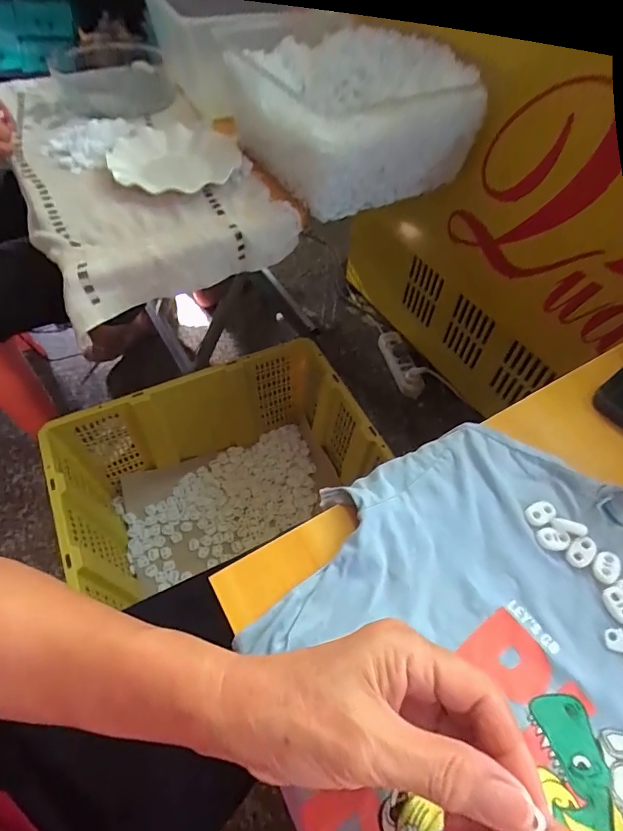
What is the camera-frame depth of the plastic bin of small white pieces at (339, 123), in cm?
66.5
